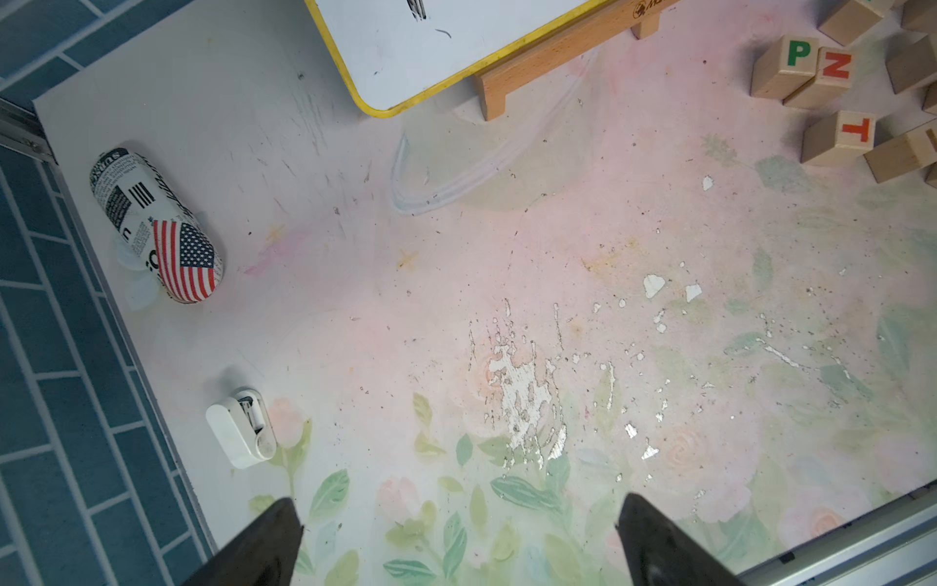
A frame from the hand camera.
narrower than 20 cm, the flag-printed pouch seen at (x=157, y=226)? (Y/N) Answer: Y
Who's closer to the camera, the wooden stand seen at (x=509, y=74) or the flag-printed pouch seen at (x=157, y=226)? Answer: The wooden stand
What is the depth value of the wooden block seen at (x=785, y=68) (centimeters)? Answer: Roughly 26.7 cm
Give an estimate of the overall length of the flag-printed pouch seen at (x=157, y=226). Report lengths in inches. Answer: Roughly 6.3 in
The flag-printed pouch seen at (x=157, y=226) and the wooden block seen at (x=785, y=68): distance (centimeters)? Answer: Roughly 54.9 cm
